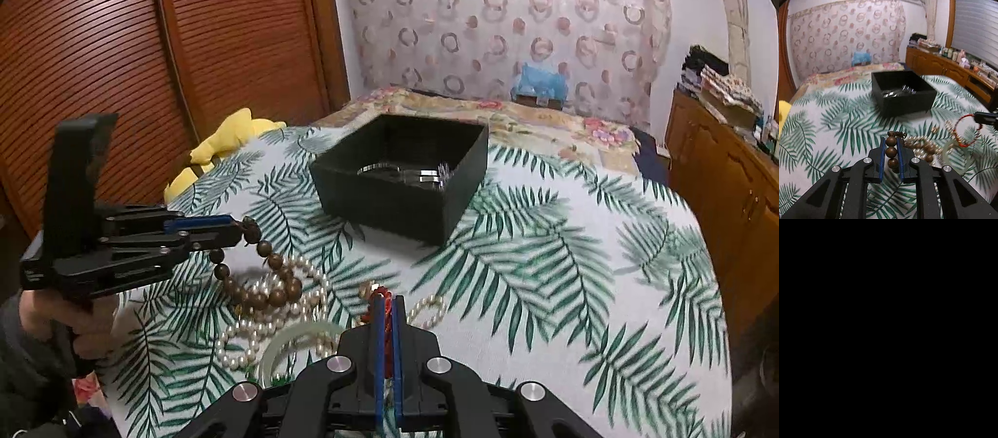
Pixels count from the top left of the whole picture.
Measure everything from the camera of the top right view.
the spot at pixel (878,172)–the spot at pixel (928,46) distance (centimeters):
188
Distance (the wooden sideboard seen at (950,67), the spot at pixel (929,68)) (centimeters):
45
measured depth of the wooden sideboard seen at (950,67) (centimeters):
117
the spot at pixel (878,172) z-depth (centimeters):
7
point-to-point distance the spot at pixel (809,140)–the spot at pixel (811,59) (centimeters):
206
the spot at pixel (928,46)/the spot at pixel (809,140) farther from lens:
spot at pixel (928,46)
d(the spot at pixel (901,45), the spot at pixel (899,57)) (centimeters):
28
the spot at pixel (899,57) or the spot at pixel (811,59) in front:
spot at pixel (811,59)
